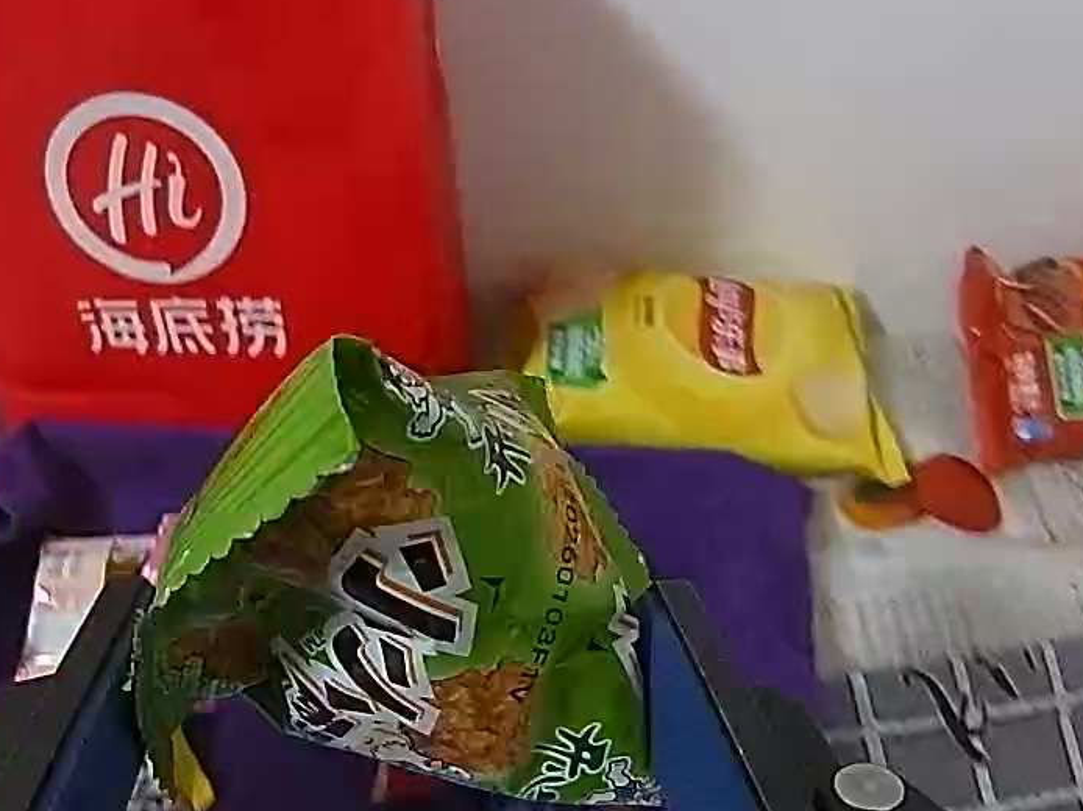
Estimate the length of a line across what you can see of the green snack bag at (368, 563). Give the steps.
True span: about 5.7 cm
Edge pixels: (166, 550), (646, 583)
Apparent span = sqrt((646 - 166)^2 + (583 - 550)^2) = 481 px
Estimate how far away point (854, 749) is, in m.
0.293
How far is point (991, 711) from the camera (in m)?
0.292
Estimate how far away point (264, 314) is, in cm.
38.8
